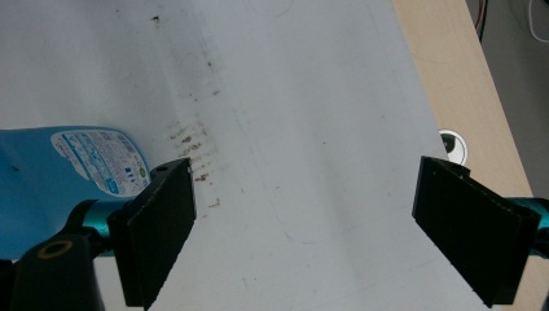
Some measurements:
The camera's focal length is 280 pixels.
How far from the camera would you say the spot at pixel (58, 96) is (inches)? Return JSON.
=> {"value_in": 12.2}
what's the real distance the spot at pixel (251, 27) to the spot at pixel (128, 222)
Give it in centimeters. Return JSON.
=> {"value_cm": 28.9}
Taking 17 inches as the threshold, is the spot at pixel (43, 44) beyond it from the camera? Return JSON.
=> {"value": false}
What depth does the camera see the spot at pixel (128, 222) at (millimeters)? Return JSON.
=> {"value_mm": 63}
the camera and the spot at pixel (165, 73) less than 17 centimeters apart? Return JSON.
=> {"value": false}
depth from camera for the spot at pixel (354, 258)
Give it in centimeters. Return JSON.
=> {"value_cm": 32.1}
